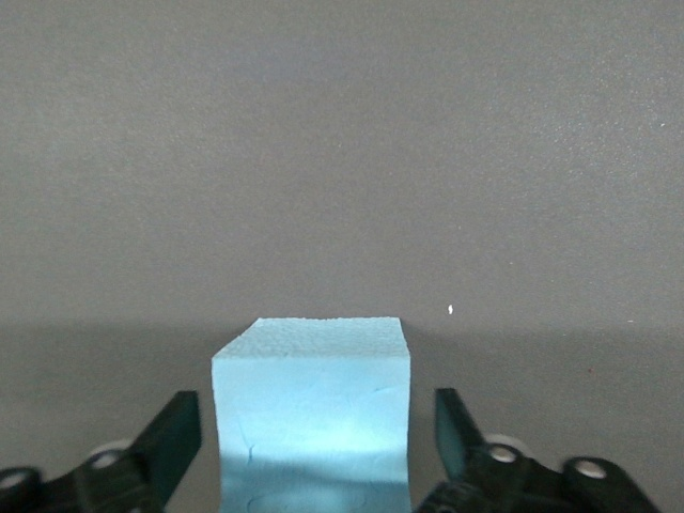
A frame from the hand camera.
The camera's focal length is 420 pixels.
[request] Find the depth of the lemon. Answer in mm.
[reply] lemon not visible
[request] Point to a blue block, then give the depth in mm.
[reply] (313, 412), 134 mm
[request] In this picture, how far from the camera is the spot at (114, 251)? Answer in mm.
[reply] 176
